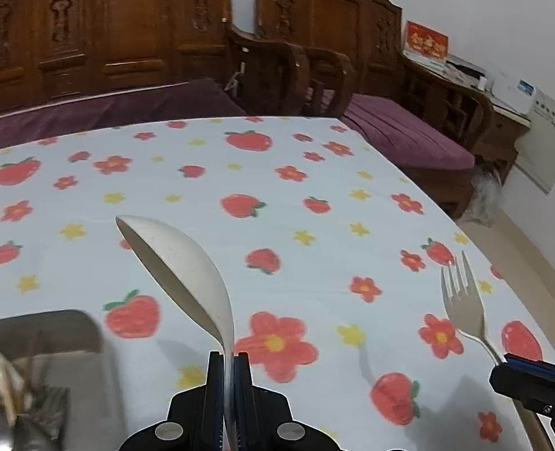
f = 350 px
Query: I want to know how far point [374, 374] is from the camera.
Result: 27.5cm
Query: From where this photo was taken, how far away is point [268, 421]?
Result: 8.1cm
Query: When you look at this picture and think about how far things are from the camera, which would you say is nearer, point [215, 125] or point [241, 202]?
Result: Point [241, 202]
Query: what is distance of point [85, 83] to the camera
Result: 98.6cm
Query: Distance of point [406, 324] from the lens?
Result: 32.7cm
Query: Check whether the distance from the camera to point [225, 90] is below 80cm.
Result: No
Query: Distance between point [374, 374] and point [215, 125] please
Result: 49.6cm
